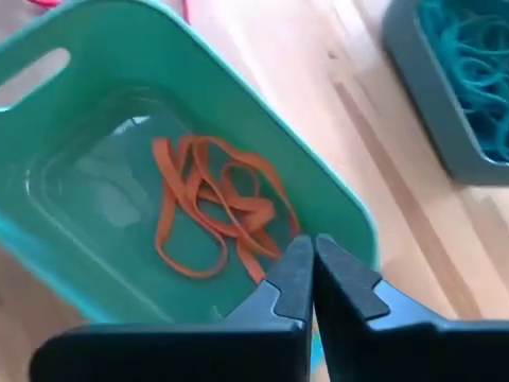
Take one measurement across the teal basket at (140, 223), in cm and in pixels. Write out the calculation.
Real span ≈ 12.4 cm
Edge pixels: (49, 284), (247, 85)
Span in the image = √((247 − 49)² + (284 − 85)²) = 281 px
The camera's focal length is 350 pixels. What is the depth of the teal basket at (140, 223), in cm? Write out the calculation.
Distance = focal length × real span / span in the image = 350 × 12.4 / 281 = 15.4 cm
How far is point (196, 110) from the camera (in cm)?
17.7
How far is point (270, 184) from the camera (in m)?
0.18
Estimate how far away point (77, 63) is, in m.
0.15
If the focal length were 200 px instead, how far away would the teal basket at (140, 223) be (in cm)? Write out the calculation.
Distance = focal length × real span / span in the image = 200 × 12.4 / 281 = 8.8 cm
